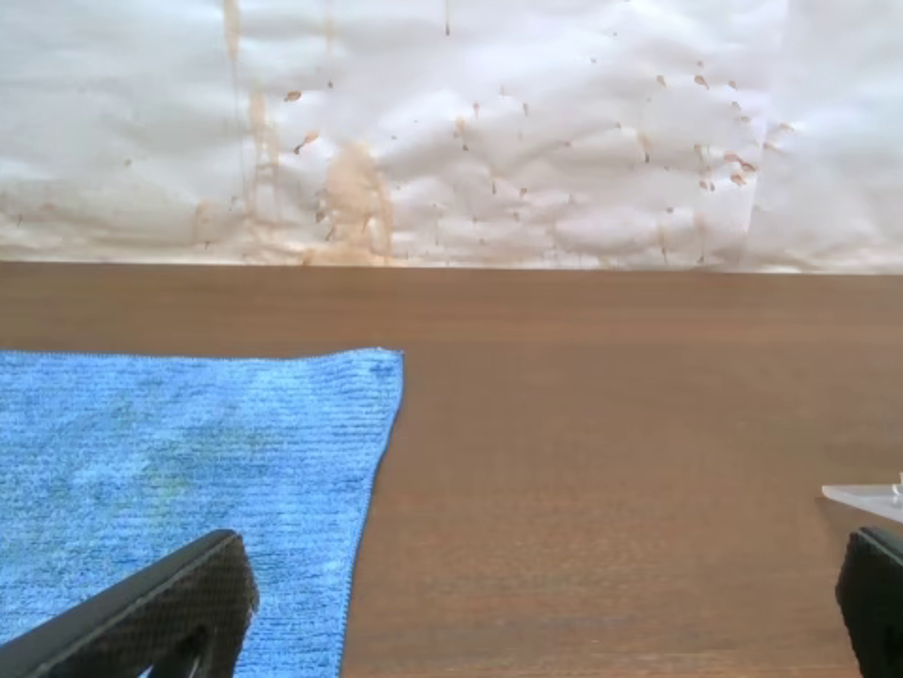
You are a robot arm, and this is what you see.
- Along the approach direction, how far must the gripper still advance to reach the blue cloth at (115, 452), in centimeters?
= 20.3
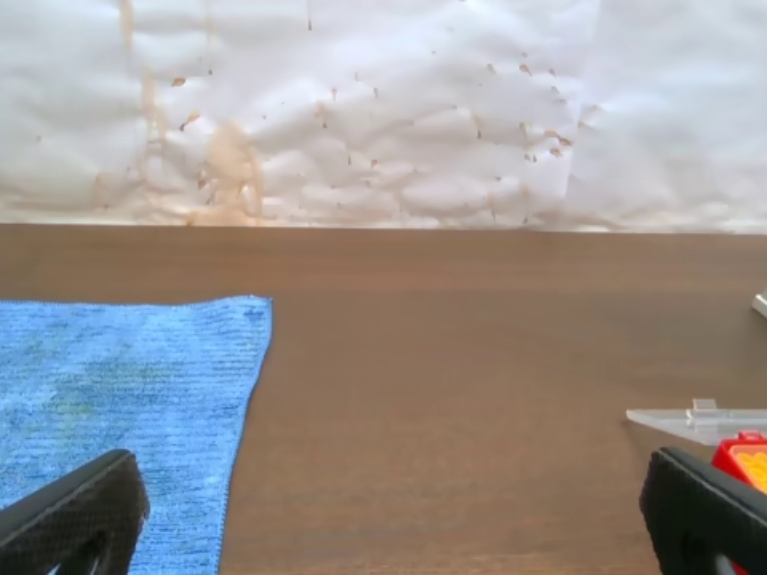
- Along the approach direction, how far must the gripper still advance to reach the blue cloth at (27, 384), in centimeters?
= 20.3
